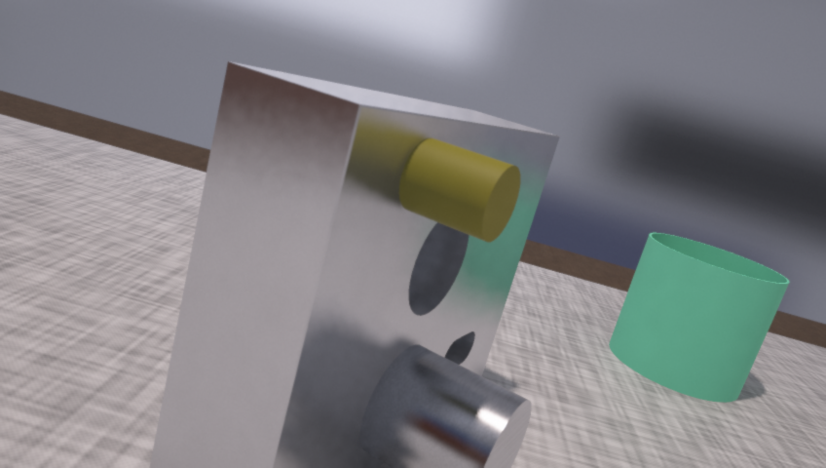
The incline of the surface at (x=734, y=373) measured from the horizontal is 89°.
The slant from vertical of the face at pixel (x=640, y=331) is 0°.
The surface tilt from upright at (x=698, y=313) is 0°.
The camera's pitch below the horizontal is 14°.
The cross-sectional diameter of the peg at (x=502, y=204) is 2.3 cm.
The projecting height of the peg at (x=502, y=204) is 2.7 cm.
